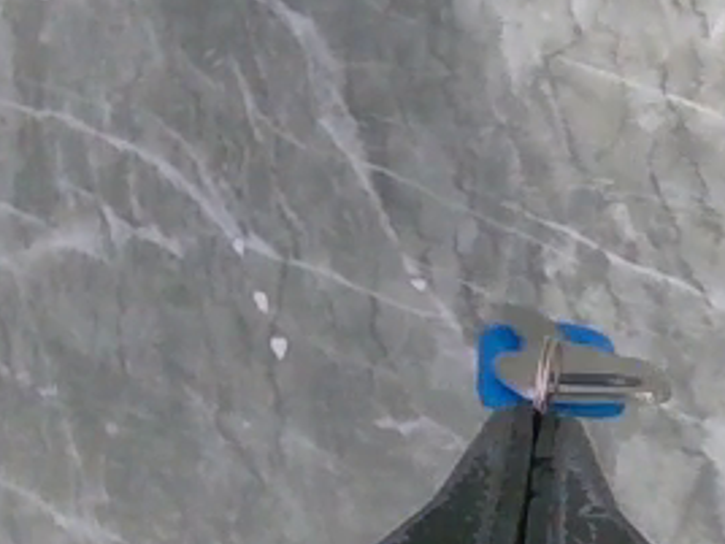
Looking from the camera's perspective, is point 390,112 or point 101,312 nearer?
point 390,112

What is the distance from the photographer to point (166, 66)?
275mm

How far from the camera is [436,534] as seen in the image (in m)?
0.101

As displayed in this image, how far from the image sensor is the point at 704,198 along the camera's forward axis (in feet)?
0.754

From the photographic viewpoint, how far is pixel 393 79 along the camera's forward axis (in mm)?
255

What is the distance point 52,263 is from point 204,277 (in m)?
0.039

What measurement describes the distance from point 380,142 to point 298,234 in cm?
2.7

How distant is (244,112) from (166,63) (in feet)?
0.073

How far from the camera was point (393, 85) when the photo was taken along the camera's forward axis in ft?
0.836

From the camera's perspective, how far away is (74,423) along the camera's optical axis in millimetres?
287

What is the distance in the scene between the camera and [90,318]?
11.21 inches

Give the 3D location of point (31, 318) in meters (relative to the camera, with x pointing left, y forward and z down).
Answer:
(0.075, 0.291, 0.011)

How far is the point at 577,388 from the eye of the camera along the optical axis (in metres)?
0.153

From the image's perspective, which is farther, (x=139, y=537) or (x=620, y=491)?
(x=139, y=537)

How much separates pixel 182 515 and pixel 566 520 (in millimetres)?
188

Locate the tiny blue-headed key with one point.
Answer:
(550, 369)

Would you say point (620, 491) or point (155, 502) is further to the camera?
point (155, 502)

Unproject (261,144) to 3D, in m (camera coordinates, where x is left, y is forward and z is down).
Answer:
(0.021, 0.267, -0.028)
